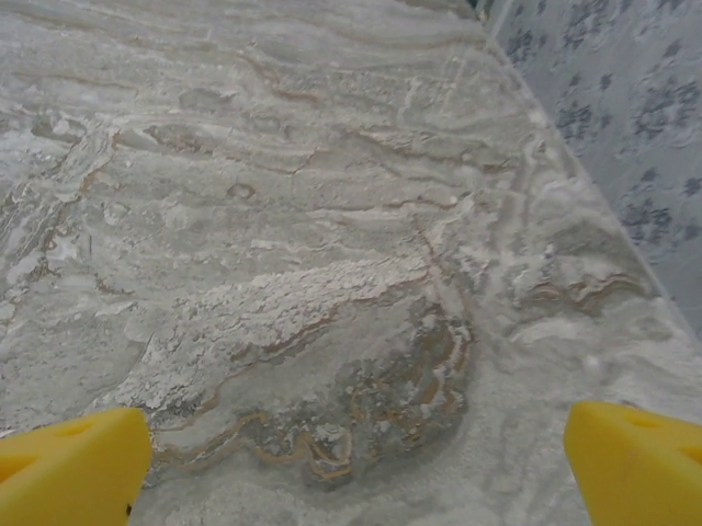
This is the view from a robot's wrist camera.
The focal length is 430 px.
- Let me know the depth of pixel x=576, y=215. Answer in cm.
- Its depth is about 27.4 cm.
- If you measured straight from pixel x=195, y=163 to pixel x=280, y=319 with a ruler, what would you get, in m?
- It comes to 0.105 m.
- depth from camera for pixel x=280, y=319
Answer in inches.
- Roughly 7.7 in from the viewpoint.
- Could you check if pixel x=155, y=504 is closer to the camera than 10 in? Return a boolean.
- true
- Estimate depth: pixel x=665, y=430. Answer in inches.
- Approximately 2.9 in.
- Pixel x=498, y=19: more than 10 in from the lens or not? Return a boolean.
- true
